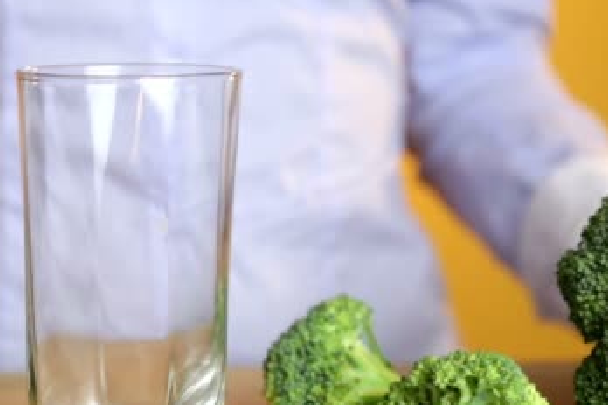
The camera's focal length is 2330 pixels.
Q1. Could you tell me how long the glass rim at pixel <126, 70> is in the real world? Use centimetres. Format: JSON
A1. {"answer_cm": 7.2}

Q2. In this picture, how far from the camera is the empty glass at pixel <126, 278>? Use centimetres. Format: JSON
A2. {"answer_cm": 70.8}

